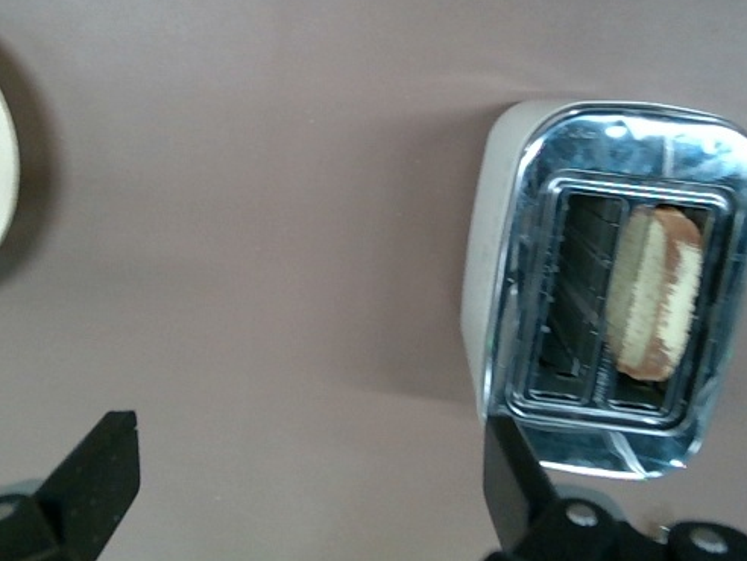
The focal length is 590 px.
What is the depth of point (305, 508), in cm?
62.8
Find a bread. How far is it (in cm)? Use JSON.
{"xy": [653, 286], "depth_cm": 33.5}
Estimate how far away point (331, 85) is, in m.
0.538
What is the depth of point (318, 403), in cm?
60.2
